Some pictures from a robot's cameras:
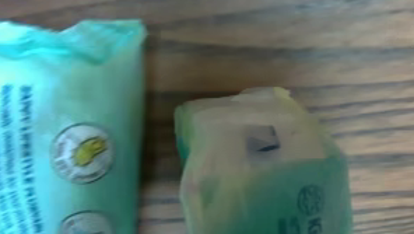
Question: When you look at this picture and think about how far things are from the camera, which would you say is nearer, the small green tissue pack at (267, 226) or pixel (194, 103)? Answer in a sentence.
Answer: Of the small green tissue pack at (267, 226) and pixel (194, 103), nearest the camera position is the small green tissue pack at (267, 226).

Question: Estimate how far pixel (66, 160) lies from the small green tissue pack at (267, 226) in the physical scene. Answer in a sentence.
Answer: Measured point to point, the small green tissue pack at (267, 226) and pixel (66, 160) are 5.1 centimeters apart.

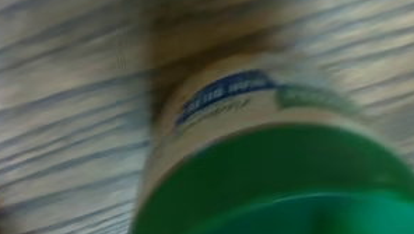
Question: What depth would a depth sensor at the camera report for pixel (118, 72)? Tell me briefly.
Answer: The distance between the lens and pixel (118, 72) is 14.3 centimeters.

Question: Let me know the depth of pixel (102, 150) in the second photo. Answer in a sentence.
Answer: The range from the camera to pixel (102, 150) in the second photo is 15.2 centimeters.

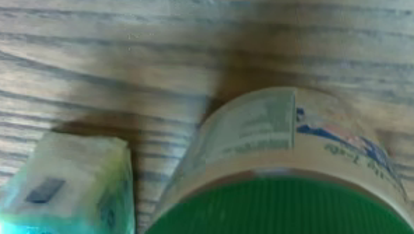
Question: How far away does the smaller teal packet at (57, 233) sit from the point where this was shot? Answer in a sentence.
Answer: Relative to the camera, the smaller teal packet at (57, 233) sits at a depth of 11.3 centimeters.

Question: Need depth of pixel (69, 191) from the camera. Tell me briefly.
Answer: The range from the camera to pixel (69, 191) is 12.3 centimeters.

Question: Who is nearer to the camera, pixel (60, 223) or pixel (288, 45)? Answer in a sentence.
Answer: Between pixel (60, 223) and pixel (288, 45), the one closer to the camera is pixel (60, 223).

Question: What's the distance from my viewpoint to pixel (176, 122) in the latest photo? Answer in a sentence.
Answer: The distance between the lens and pixel (176, 122) in the latest photo is 15.1 centimeters.

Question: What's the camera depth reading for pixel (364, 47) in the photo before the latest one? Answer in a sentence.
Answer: Pixel (364, 47) in the photo before the latest one appears at a camera distance of 14.0 centimeters.

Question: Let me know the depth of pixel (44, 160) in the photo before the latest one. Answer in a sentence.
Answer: The scene depth at pixel (44, 160) in the photo before the latest one is 15.3 centimeters.

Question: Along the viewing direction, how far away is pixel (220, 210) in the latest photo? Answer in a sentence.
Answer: The camera is separated from pixel (220, 210) in the latest photo by 7.7 centimeters.

